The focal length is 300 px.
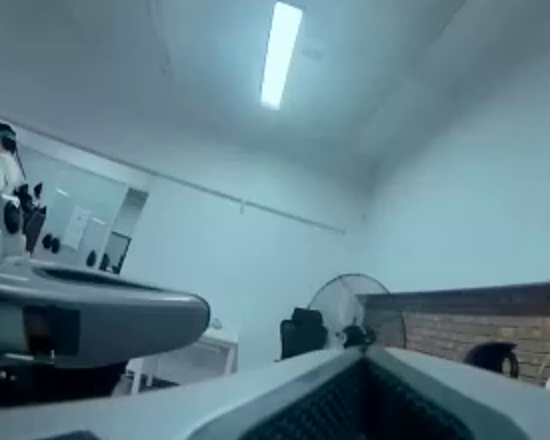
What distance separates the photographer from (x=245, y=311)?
314.7 centimetres

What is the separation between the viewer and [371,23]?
1.957 metres

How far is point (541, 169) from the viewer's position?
1057 mm

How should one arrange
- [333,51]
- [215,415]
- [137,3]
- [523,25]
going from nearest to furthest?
[215,415]
[523,25]
[333,51]
[137,3]

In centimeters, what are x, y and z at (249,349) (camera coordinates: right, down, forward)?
(-30.4, 130.8, 306.3)

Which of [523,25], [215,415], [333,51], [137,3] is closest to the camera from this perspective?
[215,415]

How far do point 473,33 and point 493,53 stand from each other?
0.775 feet

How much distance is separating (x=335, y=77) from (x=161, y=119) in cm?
208.9

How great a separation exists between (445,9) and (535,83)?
0.875m

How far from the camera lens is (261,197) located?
3430mm

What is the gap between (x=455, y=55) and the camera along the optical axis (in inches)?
70.25

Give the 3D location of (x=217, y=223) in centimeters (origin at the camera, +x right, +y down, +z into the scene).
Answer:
(-62.0, 3.4, 332.4)

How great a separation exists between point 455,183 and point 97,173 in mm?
5219

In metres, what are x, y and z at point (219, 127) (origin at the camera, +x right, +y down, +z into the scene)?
(-0.686, -1.077, 3.561)

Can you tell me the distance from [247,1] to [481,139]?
2.156 meters

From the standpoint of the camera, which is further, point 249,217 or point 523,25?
point 249,217

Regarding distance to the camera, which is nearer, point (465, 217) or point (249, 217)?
point (465, 217)

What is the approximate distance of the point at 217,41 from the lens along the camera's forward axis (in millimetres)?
2750

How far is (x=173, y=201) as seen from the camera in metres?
3.327

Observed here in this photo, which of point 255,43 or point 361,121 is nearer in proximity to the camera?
point 255,43

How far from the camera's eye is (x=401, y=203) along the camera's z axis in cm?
258.7

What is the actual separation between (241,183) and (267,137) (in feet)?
2.149

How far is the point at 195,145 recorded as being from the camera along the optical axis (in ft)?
11.422
